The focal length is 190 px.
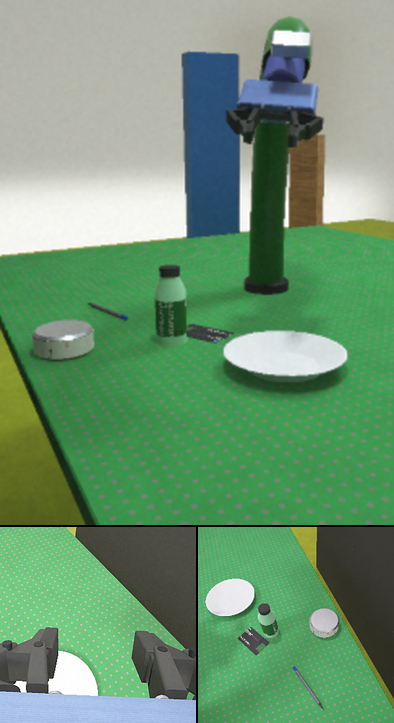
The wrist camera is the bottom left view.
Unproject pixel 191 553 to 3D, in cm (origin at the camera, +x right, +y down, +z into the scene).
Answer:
(30.7, -23.8, 66.6)

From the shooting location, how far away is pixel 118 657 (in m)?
0.441

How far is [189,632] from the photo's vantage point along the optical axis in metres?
0.840

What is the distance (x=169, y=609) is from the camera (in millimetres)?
858

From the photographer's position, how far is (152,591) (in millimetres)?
881

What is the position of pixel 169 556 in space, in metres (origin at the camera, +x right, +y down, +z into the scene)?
(0.261, -0.255, 0.730)

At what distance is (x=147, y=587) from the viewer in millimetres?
892

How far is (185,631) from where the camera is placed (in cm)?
85.5

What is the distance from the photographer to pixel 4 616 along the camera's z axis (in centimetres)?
42.8

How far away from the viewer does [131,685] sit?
418 mm

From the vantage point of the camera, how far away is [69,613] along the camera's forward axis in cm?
46.7
